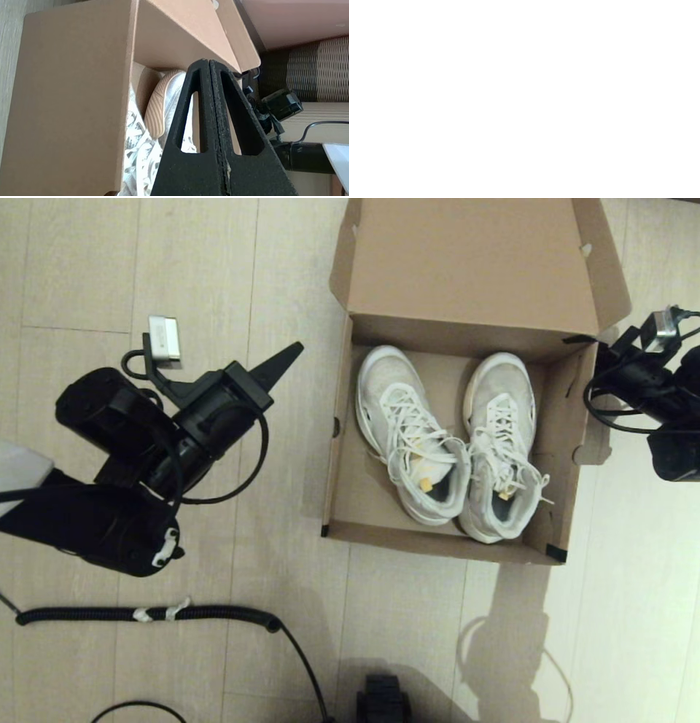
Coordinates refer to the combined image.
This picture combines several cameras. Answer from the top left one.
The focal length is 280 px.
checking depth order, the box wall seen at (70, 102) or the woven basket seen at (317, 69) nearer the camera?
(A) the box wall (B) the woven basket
(A) the box wall
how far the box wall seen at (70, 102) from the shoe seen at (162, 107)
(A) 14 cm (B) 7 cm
(A) 14 cm
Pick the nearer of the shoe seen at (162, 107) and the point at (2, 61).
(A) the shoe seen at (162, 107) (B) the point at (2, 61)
(B) the point at (2, 61)
